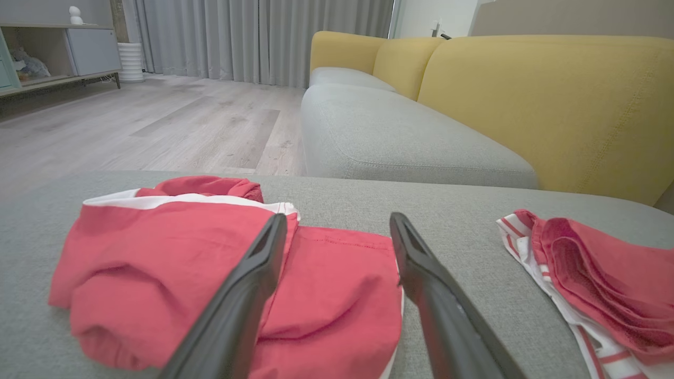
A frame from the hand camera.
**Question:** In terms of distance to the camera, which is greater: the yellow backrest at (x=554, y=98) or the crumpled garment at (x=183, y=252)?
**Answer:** the yellow backrest

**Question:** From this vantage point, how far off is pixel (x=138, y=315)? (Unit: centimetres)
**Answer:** 11 centimetres, roughly.

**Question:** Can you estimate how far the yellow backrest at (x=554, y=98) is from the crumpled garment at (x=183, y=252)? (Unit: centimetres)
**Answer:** They're about 91 centimetres apart.

